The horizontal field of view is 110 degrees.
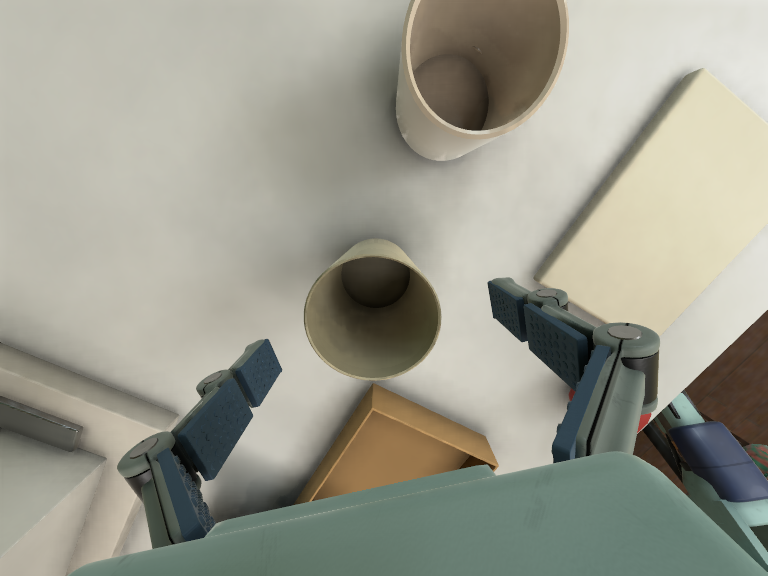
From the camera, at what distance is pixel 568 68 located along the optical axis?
20.9 centimetres

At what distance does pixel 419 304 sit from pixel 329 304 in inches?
2.59

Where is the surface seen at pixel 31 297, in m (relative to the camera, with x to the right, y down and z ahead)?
(-0.335, 0.009, 0.257)

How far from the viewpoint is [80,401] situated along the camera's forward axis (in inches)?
10.33

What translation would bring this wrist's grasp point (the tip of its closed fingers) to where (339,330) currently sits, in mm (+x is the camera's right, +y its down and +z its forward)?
(-29, 5, 23)

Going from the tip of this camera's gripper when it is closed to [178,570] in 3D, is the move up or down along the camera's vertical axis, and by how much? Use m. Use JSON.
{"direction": "down", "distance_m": 0.016}

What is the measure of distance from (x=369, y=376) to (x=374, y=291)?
0.102 meters

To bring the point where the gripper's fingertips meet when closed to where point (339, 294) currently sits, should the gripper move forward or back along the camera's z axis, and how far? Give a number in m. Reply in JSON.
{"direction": "forward", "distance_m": 0.060}

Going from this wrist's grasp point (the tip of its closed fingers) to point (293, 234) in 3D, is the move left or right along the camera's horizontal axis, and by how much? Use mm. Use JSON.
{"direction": "left", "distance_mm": 79}

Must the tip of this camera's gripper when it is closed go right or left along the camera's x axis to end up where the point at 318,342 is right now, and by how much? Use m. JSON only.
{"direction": "left", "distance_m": 0.036}

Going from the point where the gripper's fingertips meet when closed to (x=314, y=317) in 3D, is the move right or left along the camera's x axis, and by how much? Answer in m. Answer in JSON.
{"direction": "left", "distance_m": 0.039}

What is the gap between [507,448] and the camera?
12.56 inches

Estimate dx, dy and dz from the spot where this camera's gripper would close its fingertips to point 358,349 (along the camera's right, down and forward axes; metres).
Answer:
(-0.015, 0.017, 0.017)

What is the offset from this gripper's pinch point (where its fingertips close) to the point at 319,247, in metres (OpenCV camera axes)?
(-0.057, -0.062, 0.078)

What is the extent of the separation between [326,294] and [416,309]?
0.219 ft

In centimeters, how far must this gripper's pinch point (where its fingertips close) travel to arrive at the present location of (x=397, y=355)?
2.3

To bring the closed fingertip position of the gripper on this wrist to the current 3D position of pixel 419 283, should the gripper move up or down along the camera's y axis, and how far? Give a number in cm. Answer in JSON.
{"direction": "up", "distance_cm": 2.8}

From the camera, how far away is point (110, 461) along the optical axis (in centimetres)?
28.5

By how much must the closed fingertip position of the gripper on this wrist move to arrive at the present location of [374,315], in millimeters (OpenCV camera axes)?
(-6, 0, 71)

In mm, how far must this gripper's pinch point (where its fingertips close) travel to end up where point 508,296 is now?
76
